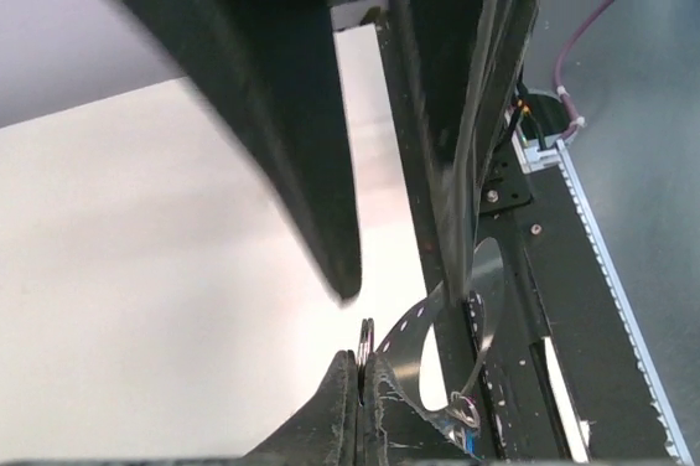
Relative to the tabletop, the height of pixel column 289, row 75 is 363 millimetres.
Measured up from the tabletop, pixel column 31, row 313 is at 0 millimetres.
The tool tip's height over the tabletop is 293 millimetres.
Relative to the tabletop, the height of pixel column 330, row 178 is 338 millimetres.
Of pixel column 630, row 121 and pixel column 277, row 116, pixel column 630, row 121 is lower.
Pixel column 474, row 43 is 367 millimetres above the tabletop.
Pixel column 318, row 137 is 348 millimetres above the tabletop.
